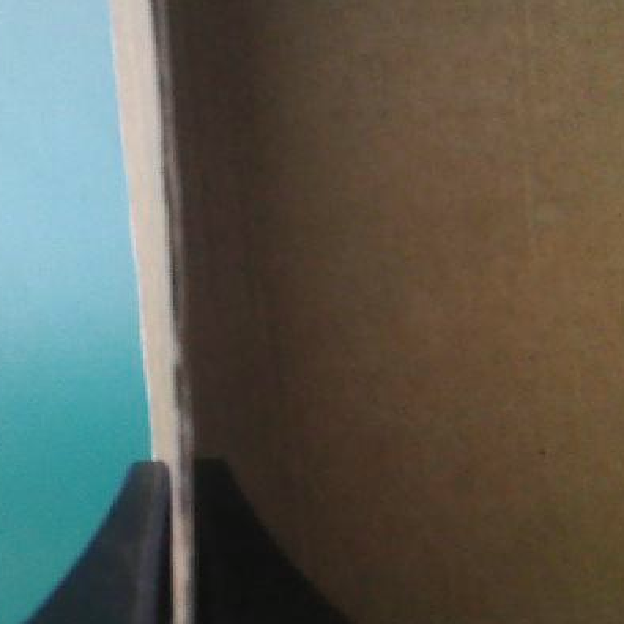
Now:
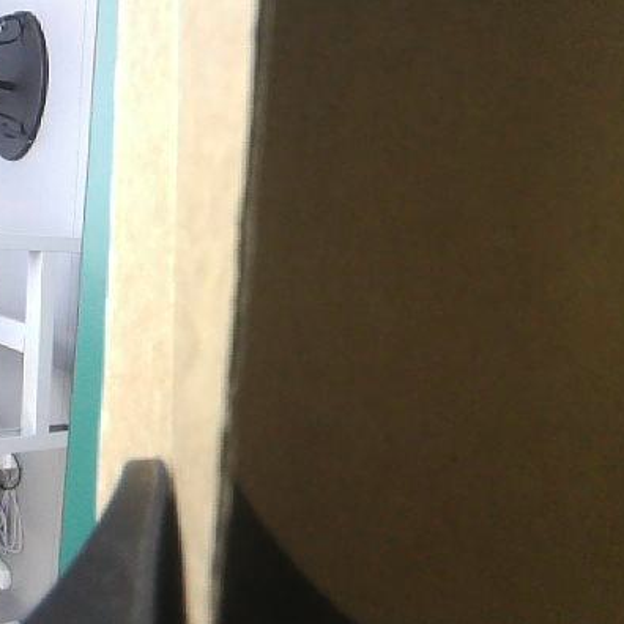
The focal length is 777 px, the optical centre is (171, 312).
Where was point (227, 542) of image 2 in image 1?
on the gripper
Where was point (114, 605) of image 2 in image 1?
on the gripper
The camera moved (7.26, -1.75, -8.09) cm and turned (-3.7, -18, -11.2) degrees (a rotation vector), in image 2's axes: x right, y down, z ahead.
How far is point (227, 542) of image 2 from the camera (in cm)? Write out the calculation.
Match in image 1: it moves with the camera, so can't triangulate
Depth ≈ 9.0 cm
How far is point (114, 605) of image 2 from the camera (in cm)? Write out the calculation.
Match in image 1: it moves with the camera, so can't triangulate
Depth ≈ 7.8 cm
